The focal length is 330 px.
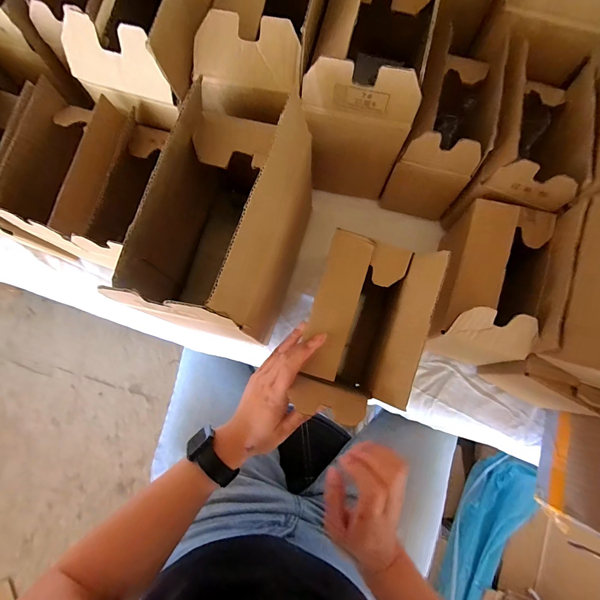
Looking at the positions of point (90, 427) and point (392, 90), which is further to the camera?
point (90, 427)

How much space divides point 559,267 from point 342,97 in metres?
0.289

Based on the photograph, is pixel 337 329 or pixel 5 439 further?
pixel 5 439

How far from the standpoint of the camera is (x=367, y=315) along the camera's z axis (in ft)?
1.595

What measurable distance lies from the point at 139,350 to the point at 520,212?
111.1cm

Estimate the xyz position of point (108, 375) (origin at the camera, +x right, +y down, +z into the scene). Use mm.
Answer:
(-643, 255, 1094)

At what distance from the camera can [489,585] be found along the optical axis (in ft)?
1.956

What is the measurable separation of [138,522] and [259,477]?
22.0 cm

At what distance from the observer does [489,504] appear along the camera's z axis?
667 millimetres

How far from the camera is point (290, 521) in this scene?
43.2cm

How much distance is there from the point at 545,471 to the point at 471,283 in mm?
278

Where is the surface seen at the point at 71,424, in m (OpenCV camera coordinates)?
(-0.742, 0.404, 1.055)

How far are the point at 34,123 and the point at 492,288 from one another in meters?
0.572

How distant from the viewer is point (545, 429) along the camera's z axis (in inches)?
17.55

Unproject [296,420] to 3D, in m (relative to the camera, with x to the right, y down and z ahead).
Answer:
(-0.004, 0.130, 0.354)

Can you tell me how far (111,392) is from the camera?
42.78 inches

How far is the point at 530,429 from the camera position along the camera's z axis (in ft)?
1.478

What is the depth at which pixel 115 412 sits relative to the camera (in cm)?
106.2

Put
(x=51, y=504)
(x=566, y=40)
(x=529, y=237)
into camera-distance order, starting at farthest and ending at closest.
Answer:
(x=51, y=504) → (x=566, y=40) → (x=529, y=237)

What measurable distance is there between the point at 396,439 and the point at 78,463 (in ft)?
3.427

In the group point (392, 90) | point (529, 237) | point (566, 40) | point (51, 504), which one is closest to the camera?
point (392, 90)

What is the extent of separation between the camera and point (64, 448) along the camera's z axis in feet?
3.421
